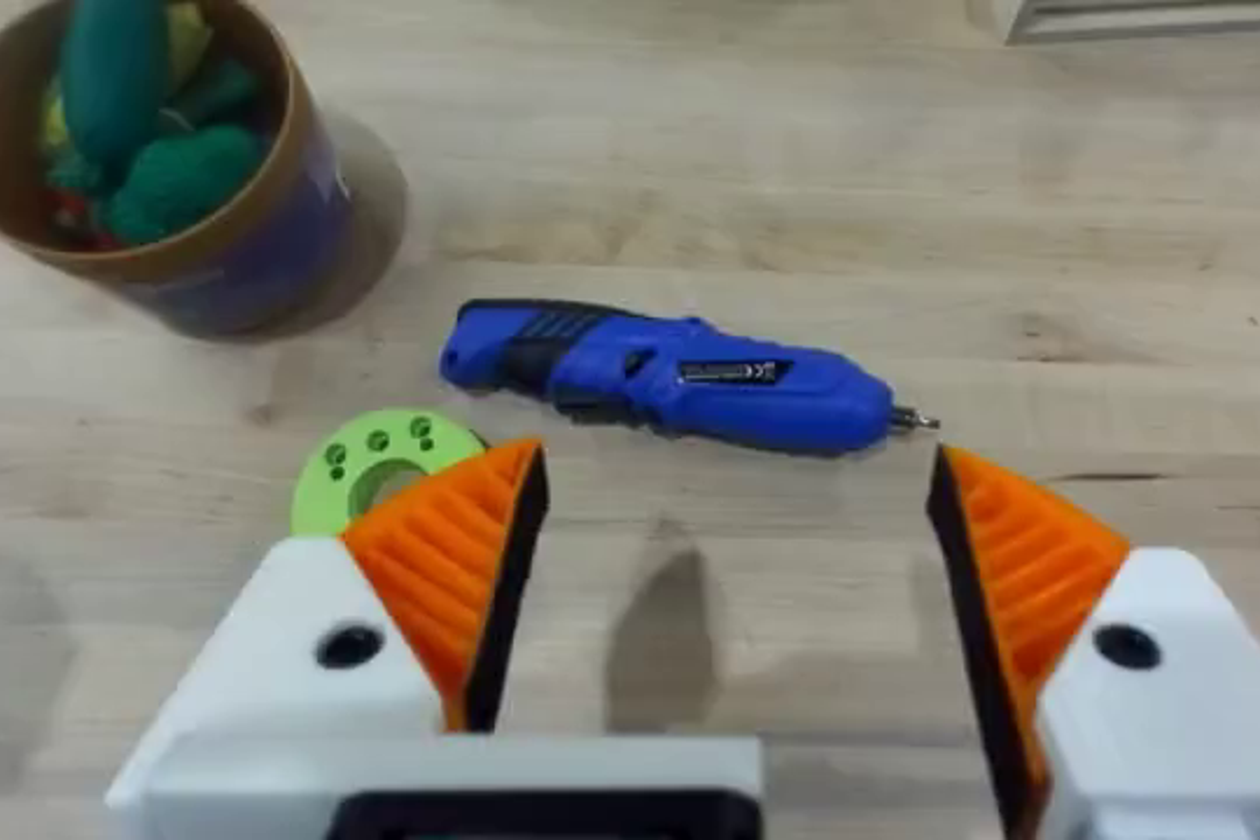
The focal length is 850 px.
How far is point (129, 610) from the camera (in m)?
0.380
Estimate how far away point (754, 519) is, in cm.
41.1
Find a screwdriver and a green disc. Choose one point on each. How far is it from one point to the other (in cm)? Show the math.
Screwdriver: at (633, 369), depth ≈ 37.9 cm
Green disc: at (395, 442), depth ≈ 39.2 cm
Gap in the image plane ≈ 11.5 cm
Depth gap = 39.2 − 37.9 = 1.3 cm
Straight-line distance = √(gap in the image plane² + depth gap²) = √(11.5² + 1.3²) = 11.6 cm
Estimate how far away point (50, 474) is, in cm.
39.5
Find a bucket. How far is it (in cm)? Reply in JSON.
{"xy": [218, 278], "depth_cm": 35.1}
